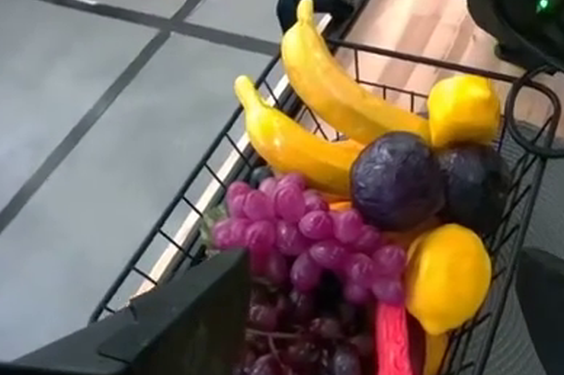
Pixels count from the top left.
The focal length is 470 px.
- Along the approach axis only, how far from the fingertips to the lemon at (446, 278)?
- Around 5.5 inches forward.
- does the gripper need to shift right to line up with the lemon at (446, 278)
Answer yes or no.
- Yes
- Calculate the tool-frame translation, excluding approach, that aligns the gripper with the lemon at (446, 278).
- You'd move 1.7 inches right and 3.3 inches down.
